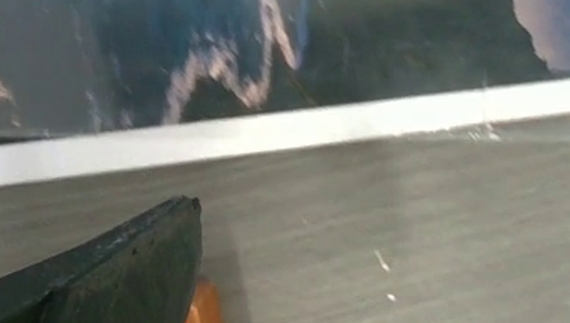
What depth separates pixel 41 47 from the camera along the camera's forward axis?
11.96 inches

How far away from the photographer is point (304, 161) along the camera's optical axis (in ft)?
0.993

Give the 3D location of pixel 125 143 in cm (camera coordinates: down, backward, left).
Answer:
(-0.8, -30.3, 6.8)

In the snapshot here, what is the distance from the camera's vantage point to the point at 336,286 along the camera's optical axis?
304 mm

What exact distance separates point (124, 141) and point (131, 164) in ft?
0.034

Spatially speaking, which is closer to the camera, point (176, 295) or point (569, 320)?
point (176, 295)

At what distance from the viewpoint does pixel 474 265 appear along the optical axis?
30.1 cm

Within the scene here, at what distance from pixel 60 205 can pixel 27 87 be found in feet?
0.174

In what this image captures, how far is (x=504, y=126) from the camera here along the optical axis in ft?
0.976

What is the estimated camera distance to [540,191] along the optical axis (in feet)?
0.981

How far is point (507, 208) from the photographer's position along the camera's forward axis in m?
0.300

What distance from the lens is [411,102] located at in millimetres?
298

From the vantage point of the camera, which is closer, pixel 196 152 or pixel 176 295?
pixel 176 295

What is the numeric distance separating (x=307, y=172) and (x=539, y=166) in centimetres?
11.1

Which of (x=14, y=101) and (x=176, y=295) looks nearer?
(x=176, y=295)

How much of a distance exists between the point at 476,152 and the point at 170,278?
0.201m

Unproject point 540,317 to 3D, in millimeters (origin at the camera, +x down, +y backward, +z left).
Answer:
(76, -300, -123)

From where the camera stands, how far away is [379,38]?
298mm

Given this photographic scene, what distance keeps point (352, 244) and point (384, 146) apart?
0.156 feet

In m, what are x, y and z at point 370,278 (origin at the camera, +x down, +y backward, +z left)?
(0.055, -0.303, -0.041)
